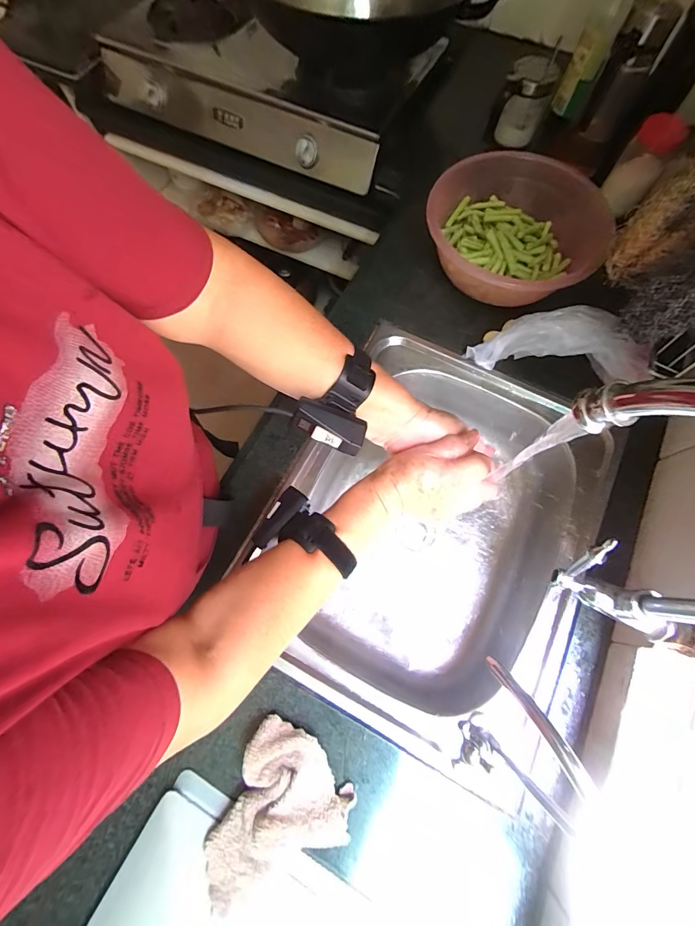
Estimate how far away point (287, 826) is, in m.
0.339
